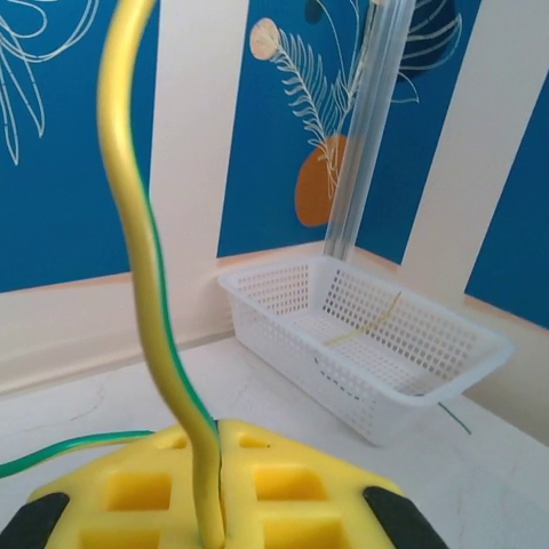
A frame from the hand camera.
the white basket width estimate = 32.4 cm
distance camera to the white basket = 69.8 cm
